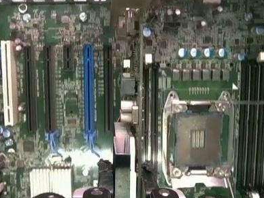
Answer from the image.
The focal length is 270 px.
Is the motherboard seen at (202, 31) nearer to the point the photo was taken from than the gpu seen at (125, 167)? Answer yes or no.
no

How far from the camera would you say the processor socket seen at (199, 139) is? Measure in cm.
The depth is 29.4 cm.

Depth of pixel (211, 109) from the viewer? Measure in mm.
About 290 mm from the camera.

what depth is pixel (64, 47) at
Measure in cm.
About 26.5 cm from the camera.

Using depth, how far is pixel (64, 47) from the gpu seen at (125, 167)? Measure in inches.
Around 6.7 in, point to point.

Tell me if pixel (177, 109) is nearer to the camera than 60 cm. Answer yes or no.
yes

